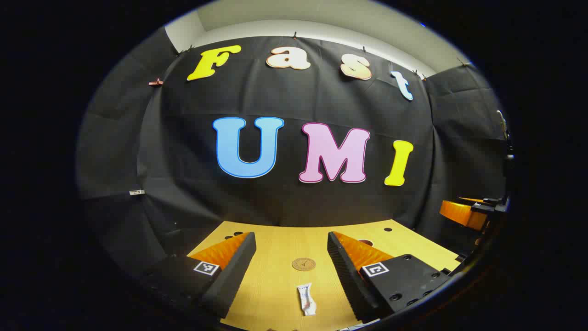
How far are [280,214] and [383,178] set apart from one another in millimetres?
612

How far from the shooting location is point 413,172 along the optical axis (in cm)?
71.4

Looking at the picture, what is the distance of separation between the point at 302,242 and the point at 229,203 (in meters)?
0.424

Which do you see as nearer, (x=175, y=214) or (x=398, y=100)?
(x=175, y=214)

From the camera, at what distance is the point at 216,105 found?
2.002 feet

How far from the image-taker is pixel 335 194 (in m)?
0.718

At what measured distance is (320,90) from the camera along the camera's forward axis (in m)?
0.646

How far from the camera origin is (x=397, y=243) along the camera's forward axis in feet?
1.717

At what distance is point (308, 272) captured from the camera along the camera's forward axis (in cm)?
39.4

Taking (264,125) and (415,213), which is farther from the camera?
(415,213)

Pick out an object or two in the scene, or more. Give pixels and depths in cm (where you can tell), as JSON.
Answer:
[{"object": "white toothpaste tube", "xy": [307, 299]}, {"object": "round brown coaster", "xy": [304, 264], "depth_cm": 44.2}, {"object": "wooden desktop", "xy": [275, 285]}]

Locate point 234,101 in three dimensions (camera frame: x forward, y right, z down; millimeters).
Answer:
(617, -293, -380)

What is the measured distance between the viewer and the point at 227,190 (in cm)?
67.6

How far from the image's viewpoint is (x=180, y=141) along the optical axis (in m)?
0.605

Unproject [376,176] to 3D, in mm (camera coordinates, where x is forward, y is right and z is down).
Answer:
(711, 452, 46)

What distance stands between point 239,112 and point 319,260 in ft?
2.697

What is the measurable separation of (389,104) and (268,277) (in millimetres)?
1126
